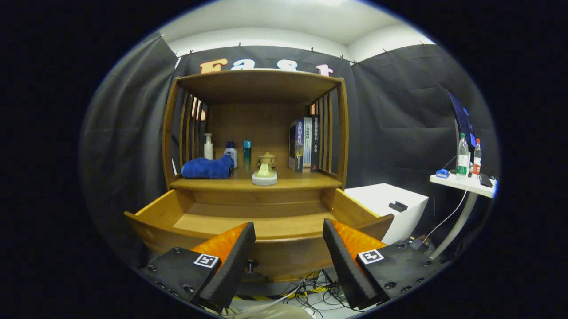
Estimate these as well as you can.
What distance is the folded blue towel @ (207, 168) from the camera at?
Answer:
42.8cm
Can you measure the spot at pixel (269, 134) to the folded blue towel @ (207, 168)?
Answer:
39.9cm
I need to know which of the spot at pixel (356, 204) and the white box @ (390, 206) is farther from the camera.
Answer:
The white box @ (390, 206)
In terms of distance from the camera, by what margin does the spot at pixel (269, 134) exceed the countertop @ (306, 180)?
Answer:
27.2cm
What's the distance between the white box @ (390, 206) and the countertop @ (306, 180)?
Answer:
37.8cm
